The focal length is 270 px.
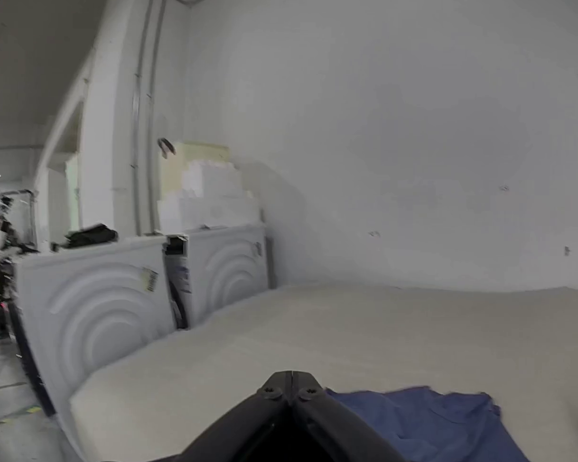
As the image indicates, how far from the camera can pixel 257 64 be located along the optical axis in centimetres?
162.2

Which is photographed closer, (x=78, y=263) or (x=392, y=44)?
(x=78, y=263)

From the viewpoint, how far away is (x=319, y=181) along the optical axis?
4.788 ft

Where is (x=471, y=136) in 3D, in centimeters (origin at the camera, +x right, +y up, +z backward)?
(83.2, 45.4, -101.3)

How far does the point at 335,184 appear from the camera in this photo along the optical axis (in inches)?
55.43

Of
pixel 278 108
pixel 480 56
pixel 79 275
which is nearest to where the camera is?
pixel 79 275

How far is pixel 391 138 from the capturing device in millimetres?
1226

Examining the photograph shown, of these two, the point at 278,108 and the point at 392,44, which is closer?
the point at 392,44

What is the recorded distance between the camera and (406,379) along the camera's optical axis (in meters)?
0.475

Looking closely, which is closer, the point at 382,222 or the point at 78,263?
the point at 78,263

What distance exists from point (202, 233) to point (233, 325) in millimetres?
439

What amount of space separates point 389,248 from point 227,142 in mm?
1295

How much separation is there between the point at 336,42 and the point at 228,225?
121.1cm

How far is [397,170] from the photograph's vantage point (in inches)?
48.21

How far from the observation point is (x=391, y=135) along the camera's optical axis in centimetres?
122.2

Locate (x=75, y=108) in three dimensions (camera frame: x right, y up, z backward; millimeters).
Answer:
(-2240, 1358, -2087)

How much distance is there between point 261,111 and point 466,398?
1744mm

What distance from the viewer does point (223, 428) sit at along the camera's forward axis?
0.204 ft

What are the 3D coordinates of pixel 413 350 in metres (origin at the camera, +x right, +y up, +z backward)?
(0.316, -0.298, -0.587)

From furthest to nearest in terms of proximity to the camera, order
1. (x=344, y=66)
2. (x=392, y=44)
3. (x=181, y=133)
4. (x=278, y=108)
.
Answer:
(x=181, y=133), (x=278, y=108), (x=344, y=66), (x=392, y=44)

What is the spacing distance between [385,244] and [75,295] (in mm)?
1311

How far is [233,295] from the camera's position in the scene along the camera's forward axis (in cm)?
125.5

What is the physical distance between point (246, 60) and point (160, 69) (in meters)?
0.774
